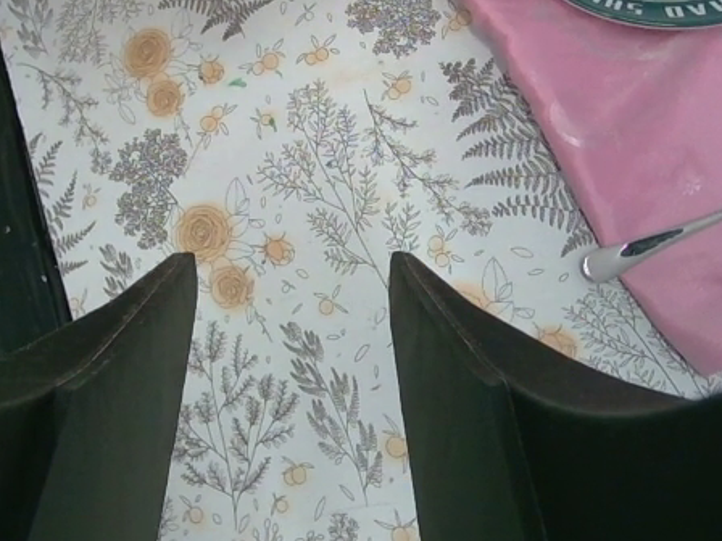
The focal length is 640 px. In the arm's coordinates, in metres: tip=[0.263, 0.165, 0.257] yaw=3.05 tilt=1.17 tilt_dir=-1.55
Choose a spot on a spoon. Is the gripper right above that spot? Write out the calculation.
Spoon: pixel (613, 260)
Where the gripper would land: (397, 330)
Offset right in the picture ≈ 0.121 m
Offset up in the picture ≈ 0.036 m
Picture right, in the arm's axes = (cos(yaw), sin(yaw)) = (cos(3.05), sin(3.05)) = (-0.996, 0.091)
Picture up, in the arm's axes = (-sin(yaw), cos(yaw)) = (-0.091, -0.996)
Move = offset right · picture right + offset up · picture up = 0.121 · (-0.996, 0.091) + 0.036 · (-0.091, -0.996) = (-0.124, -0.025) m
Goal = tip + move = (0.263, 0.165) + (-0.124, -0.025) = (0.139, 0.140) m
Length of the move = √((-0.124)² + (-0.025)²) = 0.126 m
Lined up (within 0.02 m)? 0.126 ≥ 0.02, so no
